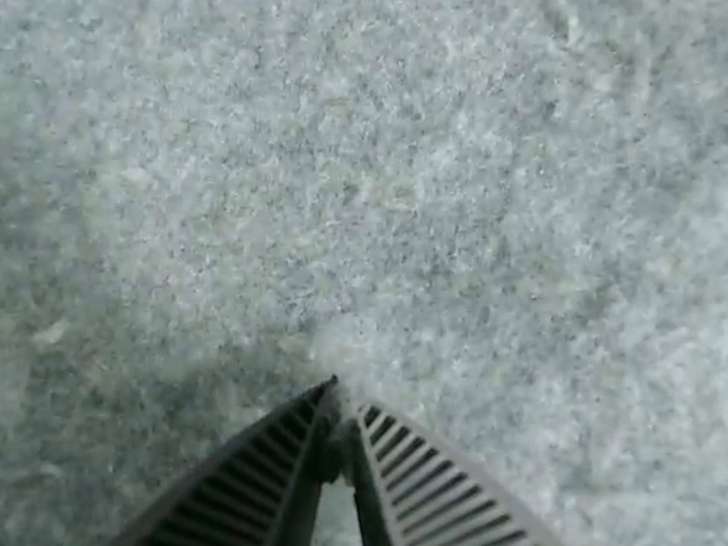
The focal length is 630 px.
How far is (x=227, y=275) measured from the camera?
142 millimetres

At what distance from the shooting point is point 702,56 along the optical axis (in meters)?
0.135

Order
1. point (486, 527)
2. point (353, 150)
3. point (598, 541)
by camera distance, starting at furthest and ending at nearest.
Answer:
point (353, 150) → point (598, 541) → point (486, 527)

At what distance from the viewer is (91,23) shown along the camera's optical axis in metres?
0.156

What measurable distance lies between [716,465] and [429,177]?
0.082m

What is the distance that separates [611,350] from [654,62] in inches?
2.46

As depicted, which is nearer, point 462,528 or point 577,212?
point 462,528

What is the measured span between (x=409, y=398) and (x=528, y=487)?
0.097ft

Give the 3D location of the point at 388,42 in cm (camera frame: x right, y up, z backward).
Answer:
(0.6, 5.2, -14.6)

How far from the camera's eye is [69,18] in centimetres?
15.7

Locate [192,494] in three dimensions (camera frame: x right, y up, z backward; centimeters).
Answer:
(-2.6, -3.3, -9.4)

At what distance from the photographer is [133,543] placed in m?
0.083

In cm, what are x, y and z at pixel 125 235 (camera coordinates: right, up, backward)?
(-5.5, 0.8, -14.7)

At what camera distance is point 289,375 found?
0.136 metres

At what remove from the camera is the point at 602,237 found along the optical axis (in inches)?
5.19

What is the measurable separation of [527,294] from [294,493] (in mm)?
64

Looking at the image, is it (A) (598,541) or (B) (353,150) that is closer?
(A) (598,541)

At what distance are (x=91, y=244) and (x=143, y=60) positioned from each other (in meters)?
0.045

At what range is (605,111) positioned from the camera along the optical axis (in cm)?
13.6

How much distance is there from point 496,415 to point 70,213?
0.350 ft

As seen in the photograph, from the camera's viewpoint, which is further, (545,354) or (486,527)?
(545,354)

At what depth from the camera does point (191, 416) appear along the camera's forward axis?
138 mm

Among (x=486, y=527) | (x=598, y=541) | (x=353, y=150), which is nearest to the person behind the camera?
(x=486, y=527)
